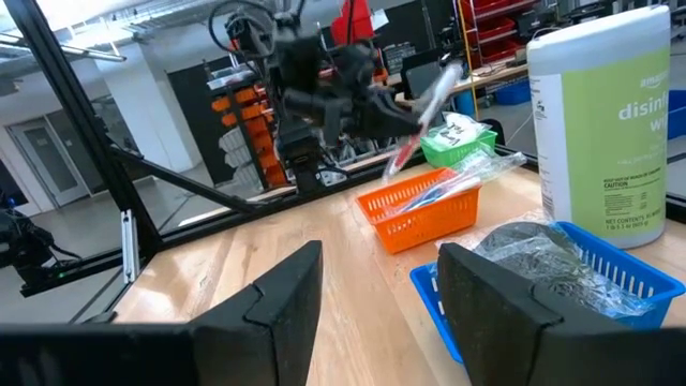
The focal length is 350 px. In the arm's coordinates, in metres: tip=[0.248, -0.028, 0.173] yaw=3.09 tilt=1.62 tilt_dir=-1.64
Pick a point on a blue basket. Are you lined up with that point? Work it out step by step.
Blue basket: at (651, 284)
Where the gripper would land, going straight down: below the image
Gap right in the image ≈ 0.164 m
Gap up in the image ≈ 0.104 m
Image right, in the arm's axes = (cos(yaw), sin(yaw)) = (cos(3.09), sin(3.09)) = (-0.999, 0.052)
Image up, in the arm's axes = (-sin(yaw), cos(yaw)) = (-0.052, -0.999)
Move = gap right × image right + gap up × image up = 0.164 × (-0.999, 0.052) + 0.104 × (-0.052, -0.999) = (-0.169, -0.095) m
New position = tip + move = (0.248, -0.028) + (-0.169, -0.095) = (0.079, -0.123) m
Distance to move = √((-0.169)² + (-0.095)²) = 0.194 m
Lined up (within 0.02 m)? 0.194 ≥ 0.02, so no
